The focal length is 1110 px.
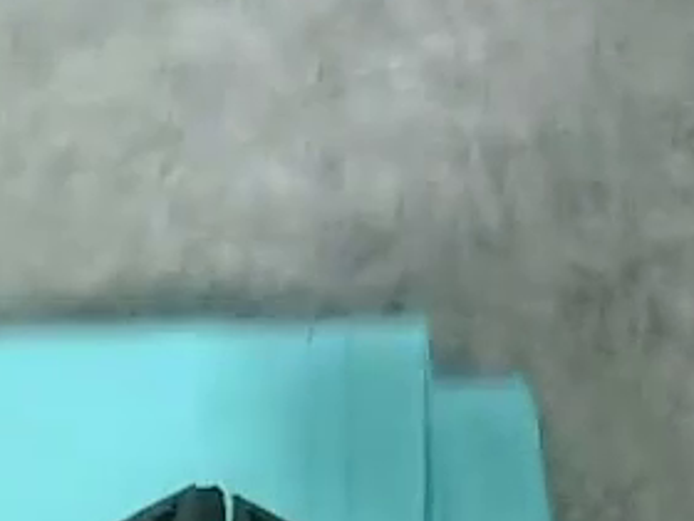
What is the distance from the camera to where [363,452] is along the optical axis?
0.202 meters

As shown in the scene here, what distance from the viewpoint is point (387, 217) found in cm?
21.4

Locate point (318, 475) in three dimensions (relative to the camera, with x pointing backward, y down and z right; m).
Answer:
(-0.201, 0.039, -0.005)

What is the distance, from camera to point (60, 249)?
207 millimetres

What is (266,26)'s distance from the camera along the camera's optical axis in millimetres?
221

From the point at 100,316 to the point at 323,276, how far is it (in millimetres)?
42

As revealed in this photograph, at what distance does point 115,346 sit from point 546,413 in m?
0.081

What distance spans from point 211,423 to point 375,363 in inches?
1.27

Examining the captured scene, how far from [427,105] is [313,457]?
0.072 m

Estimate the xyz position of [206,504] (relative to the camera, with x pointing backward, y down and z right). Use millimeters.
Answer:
(-128, 28, -16)

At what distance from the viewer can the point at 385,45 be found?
0.728ft

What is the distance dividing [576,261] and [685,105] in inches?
1.53

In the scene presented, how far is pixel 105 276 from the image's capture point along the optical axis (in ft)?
0.679

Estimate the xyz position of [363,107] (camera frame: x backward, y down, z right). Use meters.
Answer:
(-0.218, -0.029, 0.003)

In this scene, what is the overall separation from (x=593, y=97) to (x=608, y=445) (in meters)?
0.068

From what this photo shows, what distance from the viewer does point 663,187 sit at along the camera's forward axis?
220 mm

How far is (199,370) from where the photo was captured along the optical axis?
0.670ft

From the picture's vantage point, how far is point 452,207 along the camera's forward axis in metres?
0.215
